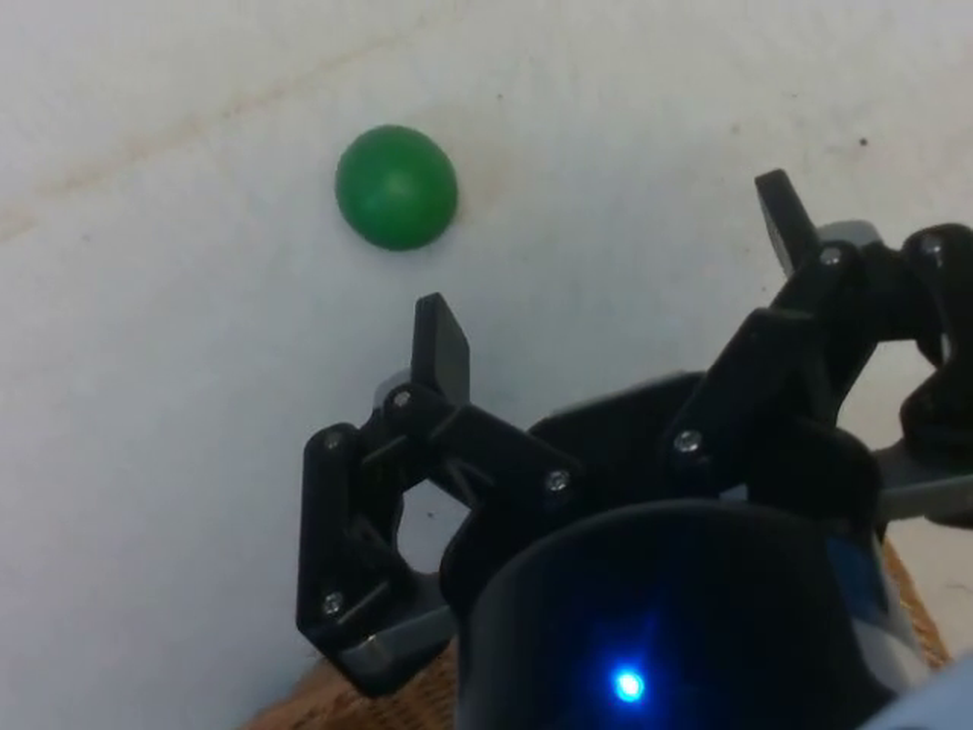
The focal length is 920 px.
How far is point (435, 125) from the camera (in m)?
0.343
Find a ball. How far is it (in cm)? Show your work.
Position in the image: (396, 186)
Opposite edges: (351, 143), (442, 234)
Span in the image = sqrt((442 - 351)^2 + (234 - 143)^2) = 129 px
True span ≈ 4.3 cm
Depth = focal length * true span / span in the image = 920 * 4.3 / 129 = 30.7 cm
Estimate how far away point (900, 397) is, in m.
0.381
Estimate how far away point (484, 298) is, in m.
0.371
